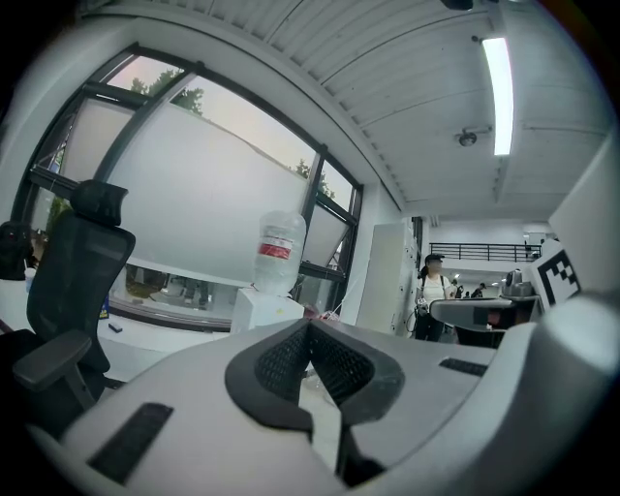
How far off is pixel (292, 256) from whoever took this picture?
75.0 centimetres
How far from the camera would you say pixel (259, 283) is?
72.1 centimetres
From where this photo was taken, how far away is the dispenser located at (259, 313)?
60.1 centimetres
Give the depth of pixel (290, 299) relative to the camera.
78.0 centimetres
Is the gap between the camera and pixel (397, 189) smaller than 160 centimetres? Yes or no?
No
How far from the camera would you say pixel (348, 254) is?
195.6 centimetres
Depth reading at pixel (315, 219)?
167.7 centimetres
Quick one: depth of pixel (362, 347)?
6.3 centimetres
